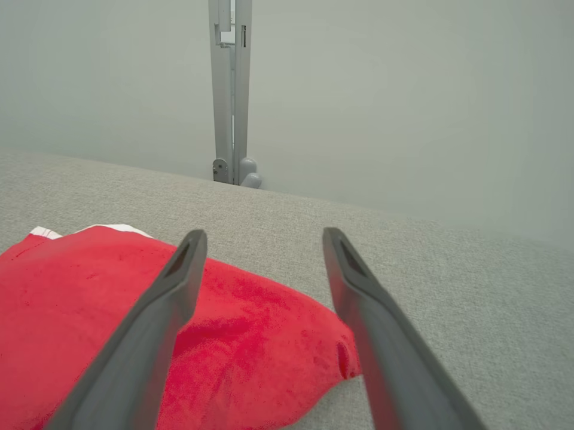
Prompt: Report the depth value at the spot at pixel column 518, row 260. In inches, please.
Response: The spot at pixel column 518, row 260 sits 12.3 inches from the camera.

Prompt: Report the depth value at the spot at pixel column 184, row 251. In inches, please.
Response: The spot at pixel column 184, row 251 sits 3.6 inches from the camera.

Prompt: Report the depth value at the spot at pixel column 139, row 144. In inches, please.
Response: The spot at pixel column 139, row 144 sits 26.6 inches from the camera.

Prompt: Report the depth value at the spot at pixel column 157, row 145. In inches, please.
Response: The spot at pixel column 157, row 145 sits 26.4 inches from the camera.

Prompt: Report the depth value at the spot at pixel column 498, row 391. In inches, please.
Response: The spot at pixel column 498, row 391 sits 7.7 inches from the camera.

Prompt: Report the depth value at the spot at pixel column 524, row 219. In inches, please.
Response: The spot at pixel column 524, row 219 sits 26.1 inches from the camera.

